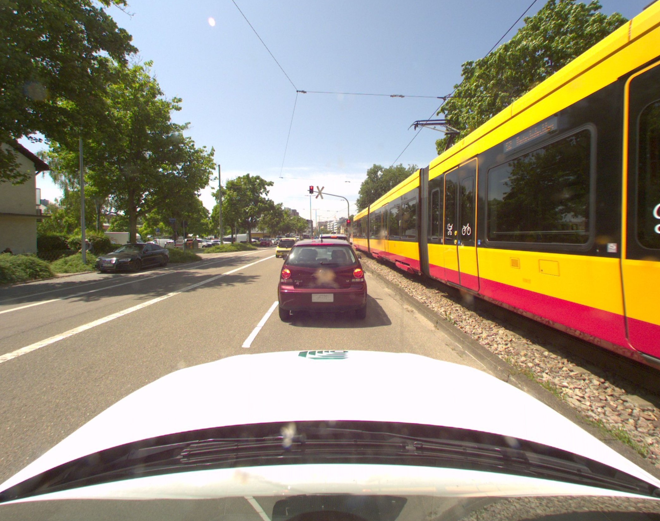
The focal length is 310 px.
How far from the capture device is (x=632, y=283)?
2.75 m

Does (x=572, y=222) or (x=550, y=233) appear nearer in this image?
(x=572, y=222)

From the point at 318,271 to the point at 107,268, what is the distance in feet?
46.3

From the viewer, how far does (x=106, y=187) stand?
18169 mm

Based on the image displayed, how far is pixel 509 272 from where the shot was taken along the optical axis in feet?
14.8

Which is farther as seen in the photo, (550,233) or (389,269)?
(389,269)

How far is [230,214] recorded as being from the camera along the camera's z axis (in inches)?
1589

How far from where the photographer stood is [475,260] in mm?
5529

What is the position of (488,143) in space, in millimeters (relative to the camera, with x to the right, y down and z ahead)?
(2576, -1883, 4947)

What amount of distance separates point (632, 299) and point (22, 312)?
10.2 m

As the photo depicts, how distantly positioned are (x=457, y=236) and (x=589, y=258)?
3.05 m

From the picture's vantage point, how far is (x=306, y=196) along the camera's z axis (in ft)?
211

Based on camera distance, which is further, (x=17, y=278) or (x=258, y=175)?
(x=258, y=175)

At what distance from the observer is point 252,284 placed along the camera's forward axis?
9.80 meters

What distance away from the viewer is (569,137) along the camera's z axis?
3.29m

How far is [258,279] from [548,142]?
9.26m

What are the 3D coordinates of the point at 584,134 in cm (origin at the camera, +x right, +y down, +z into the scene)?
(265, -130, 320)

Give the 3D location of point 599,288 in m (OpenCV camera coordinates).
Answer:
(2.58, 0.25, 3.07)

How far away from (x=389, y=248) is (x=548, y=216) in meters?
9.14

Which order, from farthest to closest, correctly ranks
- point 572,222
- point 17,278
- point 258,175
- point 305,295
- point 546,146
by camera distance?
point 258,175, point 17,278, point 305,295, point 546,146, point 572,222

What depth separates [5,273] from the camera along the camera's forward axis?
442 inches

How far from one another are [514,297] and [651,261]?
1983 mm

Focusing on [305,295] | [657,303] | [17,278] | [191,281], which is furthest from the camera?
[17,278]
